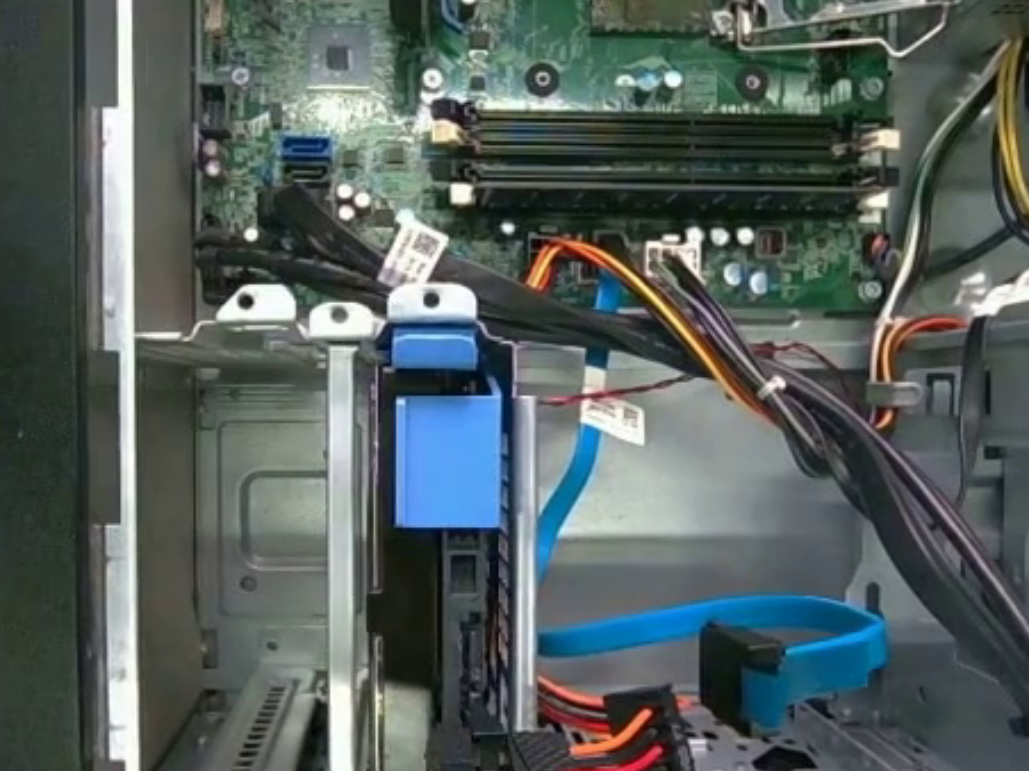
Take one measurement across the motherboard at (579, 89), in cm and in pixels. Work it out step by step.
True size ≈ 24.4 cm
Edge pixels: (201, 89), (888, 89)
Size in pixels = 888 - 201 = 687 px
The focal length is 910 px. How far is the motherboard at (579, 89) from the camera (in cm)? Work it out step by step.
Depth = focal length · true size / size in pixels = 910 · 24.4 / 687 = 32.3 cm
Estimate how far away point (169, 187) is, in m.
0.277
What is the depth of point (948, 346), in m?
0.279
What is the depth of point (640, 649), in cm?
34.4
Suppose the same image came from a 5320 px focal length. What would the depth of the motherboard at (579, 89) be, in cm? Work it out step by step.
Depth = focal length · true size / size in pixels = 5320 · 24.4 / 687 = 188.9 cm
